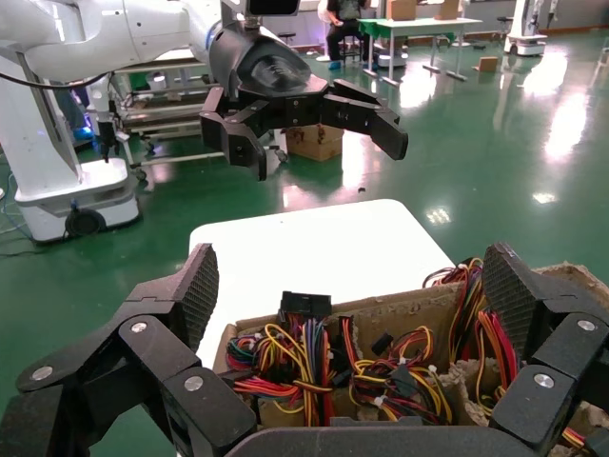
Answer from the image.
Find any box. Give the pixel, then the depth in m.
x=392, y=308, 0.43 m
